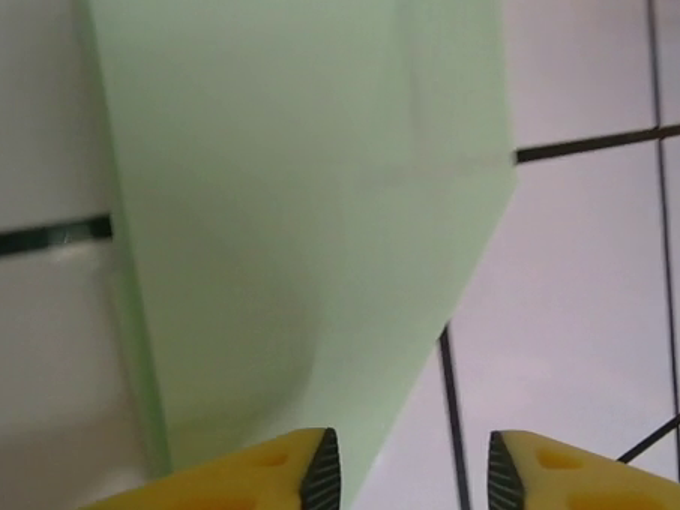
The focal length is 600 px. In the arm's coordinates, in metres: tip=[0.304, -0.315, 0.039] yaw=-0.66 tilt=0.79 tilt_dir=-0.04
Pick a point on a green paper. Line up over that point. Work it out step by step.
Green paper: at (296, 35)
Going straight down, the gripper lands at: (312, 407)
Offset right in the image ~ -0.004 m
Offset up in the image ~ 0.073 m
Image right, in the arm's axes = (cos(yaw), sin(yaw)) = (cos(-0.66), sin(-0.66)) = (0.790, -0.613)
Image up, in the arm's axes = (-sin(yaw), cos(yaw)) = (0.613, 0.790)
Move = offset right * image right + offset up * image up = -0.004 * (0.790, -0.613) + 0.073 * (0.613, 0.790) = (0.042, 0.060) m
Goal = tip + move = (0.304, -0.315) + (0.042, 0.060) = (0.346, -0.255) m
Length of the move = sqrt(0.042**2 + 0.060**2) = 0.073 m
Lined up already (within 0.02 m)? 0.073 >= 0.02, so no
